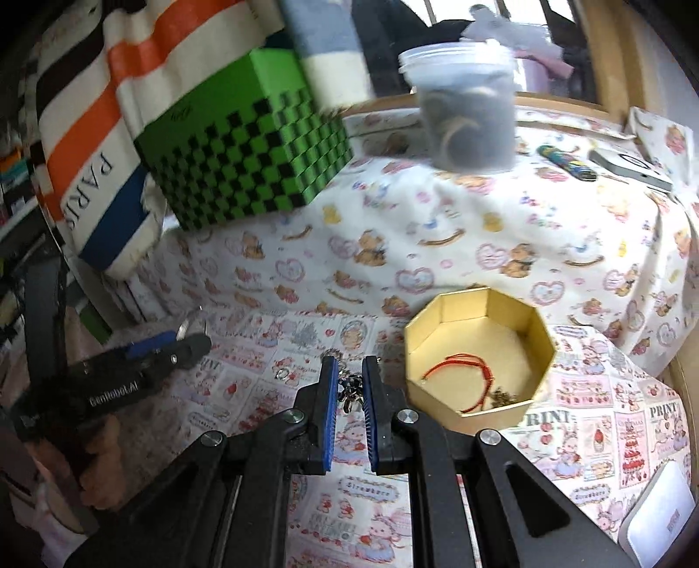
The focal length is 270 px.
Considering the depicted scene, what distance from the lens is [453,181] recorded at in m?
0.17

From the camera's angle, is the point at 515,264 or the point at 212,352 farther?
the point at 212,352

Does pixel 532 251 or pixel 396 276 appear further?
pixel 396 276

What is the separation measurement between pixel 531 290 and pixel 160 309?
2.076 ft

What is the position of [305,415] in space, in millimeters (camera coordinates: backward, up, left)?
(-77, -38, 14)

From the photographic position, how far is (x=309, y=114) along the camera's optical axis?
0.609ft

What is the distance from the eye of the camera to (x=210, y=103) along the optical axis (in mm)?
145

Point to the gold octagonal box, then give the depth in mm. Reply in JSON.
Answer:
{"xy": [481, 350], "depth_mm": 216}

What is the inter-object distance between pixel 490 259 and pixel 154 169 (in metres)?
0.34

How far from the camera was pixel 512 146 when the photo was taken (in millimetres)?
158

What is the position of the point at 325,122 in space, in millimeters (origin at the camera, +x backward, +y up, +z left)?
(-214, 162, 23)

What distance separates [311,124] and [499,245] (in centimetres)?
18.3

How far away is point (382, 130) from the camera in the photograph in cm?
25.2

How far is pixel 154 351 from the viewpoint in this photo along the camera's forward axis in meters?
0.14

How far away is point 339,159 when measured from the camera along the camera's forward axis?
245mm

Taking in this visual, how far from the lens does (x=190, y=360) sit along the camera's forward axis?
0.17 m

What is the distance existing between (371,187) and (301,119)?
0.08m

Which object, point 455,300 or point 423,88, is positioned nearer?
point 423,88
